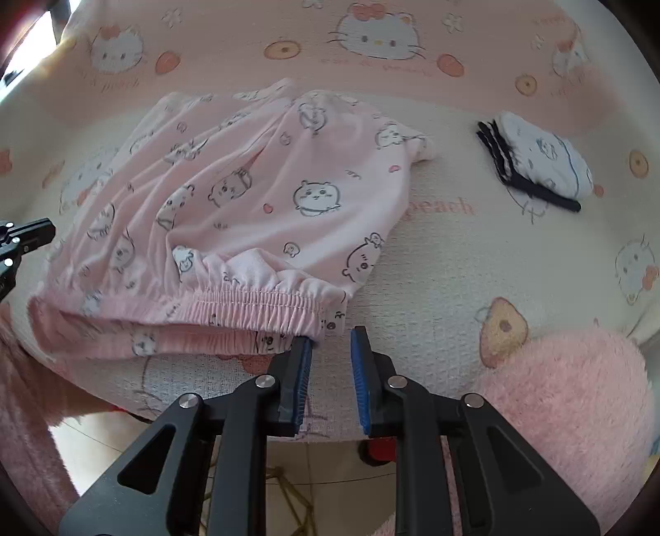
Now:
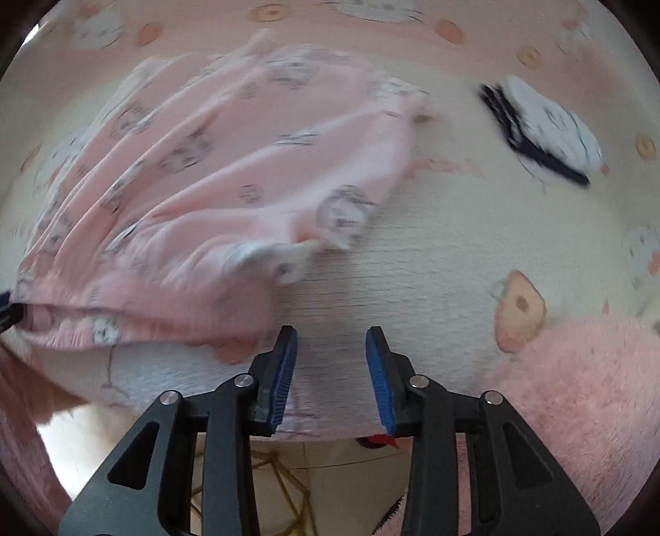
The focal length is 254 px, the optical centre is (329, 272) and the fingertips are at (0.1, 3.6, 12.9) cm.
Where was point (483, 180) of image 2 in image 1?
[474, 217]
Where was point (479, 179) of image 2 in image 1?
[470, 216]
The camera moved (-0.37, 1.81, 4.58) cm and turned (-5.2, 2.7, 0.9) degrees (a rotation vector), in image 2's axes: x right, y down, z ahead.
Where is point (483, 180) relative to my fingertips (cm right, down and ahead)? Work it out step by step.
Match in image 1: (474, 217)
Lens distortion: too large to triangulate
Depth ~ 18.0 cm
Right of the camera ~ 13.3 cm
Down from the camera ~ -8.0 cm
Offset = (right, down, depth) - fingertips = (13.3, -8.0, 18.0) - (0.1, 3.6, 12.9) = (13.2, -11.6, 5.1) cm
Would closing now pinch that exact spot? no
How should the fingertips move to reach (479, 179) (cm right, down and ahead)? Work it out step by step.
Match in image 1: (470, 216)
Lens distortion: too large to triangulate
Depth ~ 18.0 cm
Right of the camera ~ 12.8 cm
Down from the camera ~ -8.0 cm
Offset = (right, down, depth) - fingertips = (12.8, -8.0, 18.0) - (0.1, 3.6, 12.9) = (12.7, -11.6, 5.1) cm
Would closing now pinch that exact spot? no
